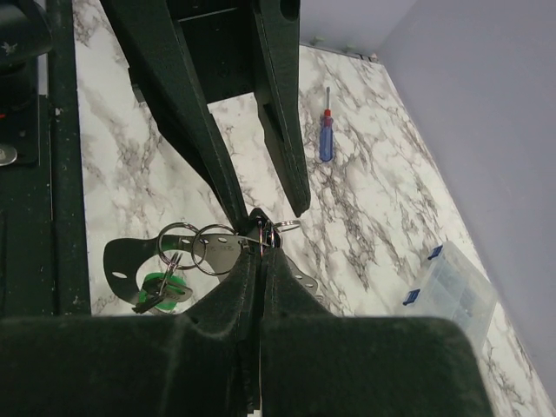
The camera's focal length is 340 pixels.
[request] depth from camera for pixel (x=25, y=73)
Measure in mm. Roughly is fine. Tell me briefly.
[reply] Around 392 millimeters.
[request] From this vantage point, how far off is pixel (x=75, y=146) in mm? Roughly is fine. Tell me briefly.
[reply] Close to 434 millimeters.
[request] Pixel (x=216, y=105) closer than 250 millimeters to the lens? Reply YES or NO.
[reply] NO.
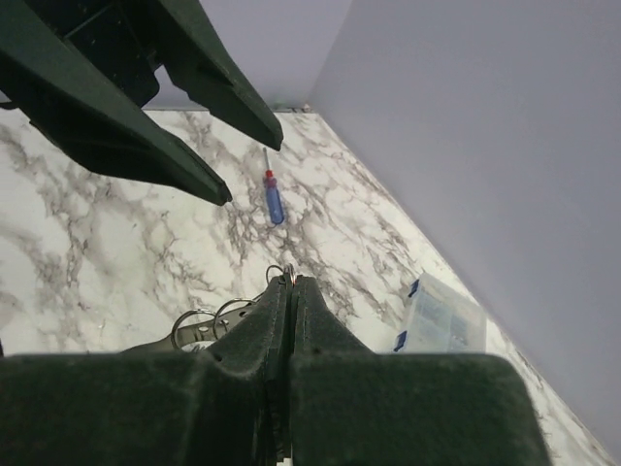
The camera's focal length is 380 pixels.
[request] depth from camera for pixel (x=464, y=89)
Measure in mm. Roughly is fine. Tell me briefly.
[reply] Around 694 millimeters.
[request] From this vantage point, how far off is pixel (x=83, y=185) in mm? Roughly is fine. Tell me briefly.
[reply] Close to 531 millimeters.
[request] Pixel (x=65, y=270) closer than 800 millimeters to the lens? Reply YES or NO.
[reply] YES.
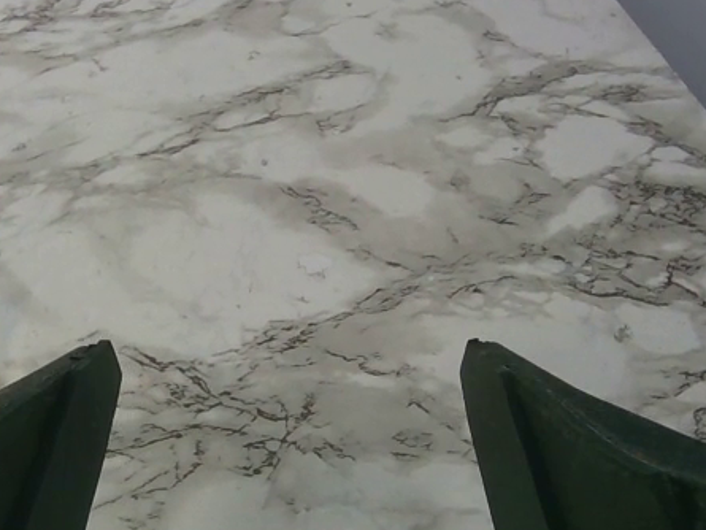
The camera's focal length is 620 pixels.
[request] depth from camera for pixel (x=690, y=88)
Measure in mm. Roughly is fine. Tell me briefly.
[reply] Around 367 millimeters.
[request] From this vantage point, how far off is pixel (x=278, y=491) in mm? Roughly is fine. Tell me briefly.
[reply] Close to 209 millimeters.
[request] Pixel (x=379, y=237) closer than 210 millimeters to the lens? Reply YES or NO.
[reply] NO.
